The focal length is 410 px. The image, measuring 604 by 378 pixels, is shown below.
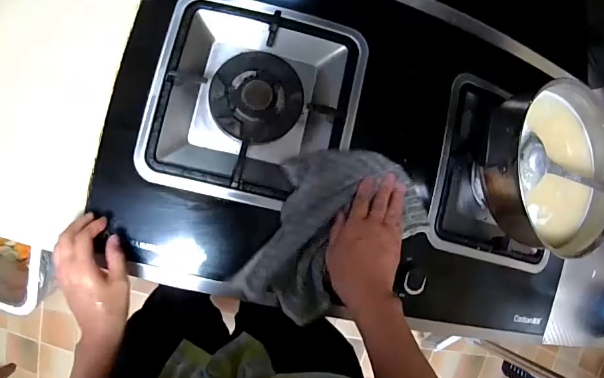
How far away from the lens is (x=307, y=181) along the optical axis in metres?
0.52

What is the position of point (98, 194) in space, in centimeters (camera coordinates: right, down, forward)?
(-38.9, 0.6, 71.9)

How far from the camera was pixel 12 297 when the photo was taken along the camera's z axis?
0.54 m

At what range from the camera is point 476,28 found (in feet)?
2.02

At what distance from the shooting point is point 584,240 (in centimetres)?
49.8

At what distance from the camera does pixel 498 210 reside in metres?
0.52

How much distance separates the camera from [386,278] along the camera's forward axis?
47.2cm

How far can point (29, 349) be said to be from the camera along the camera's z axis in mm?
1157

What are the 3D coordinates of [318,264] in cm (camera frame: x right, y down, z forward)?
(2.2, 9.7, 52.5)

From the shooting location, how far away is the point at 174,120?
522 millimetres

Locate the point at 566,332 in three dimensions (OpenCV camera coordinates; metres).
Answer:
(0.552, 0.276, 0.677)

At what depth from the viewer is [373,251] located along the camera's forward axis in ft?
1.59
